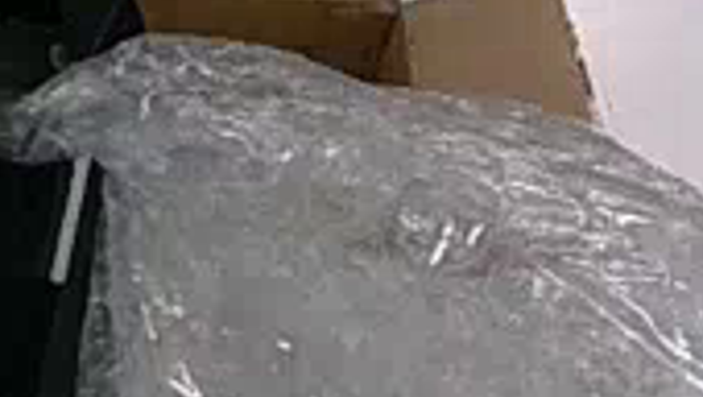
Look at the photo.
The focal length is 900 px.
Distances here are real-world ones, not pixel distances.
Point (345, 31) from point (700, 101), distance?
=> 33.2 centimetres
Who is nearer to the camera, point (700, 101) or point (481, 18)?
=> Point (481, 18)
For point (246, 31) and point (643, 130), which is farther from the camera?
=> Point (643, 130)
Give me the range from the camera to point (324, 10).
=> 43.7 centimetres
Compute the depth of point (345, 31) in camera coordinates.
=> 44.9 centimetres
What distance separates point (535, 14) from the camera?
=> 41.0 centimetres
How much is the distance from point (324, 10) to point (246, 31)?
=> 3.9 centimetres
